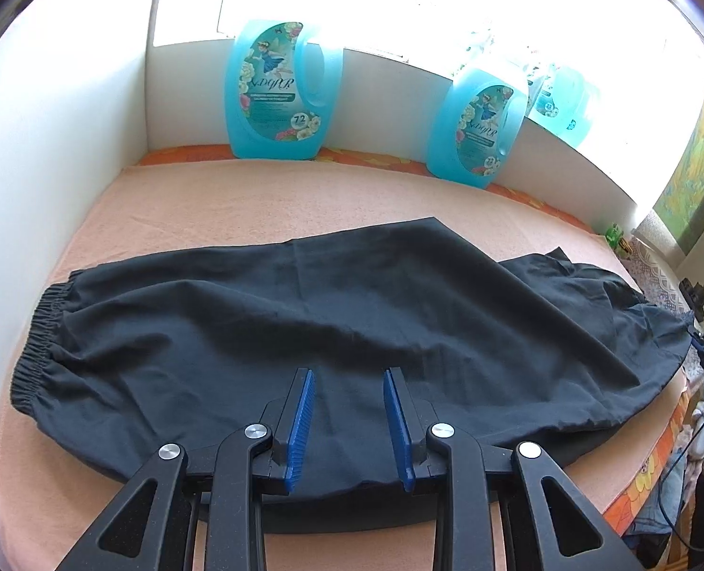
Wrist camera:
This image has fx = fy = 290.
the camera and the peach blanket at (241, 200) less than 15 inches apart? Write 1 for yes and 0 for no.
1
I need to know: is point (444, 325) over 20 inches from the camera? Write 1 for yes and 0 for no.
0
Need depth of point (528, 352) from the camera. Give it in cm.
20.3 centimetres, roughly.
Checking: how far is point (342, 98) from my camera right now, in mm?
Its depth is about 391 millimetres.
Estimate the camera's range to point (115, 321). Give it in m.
The depth is 0.147 metres.
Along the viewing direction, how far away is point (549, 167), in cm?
About 54.3 centimetres from the camera.
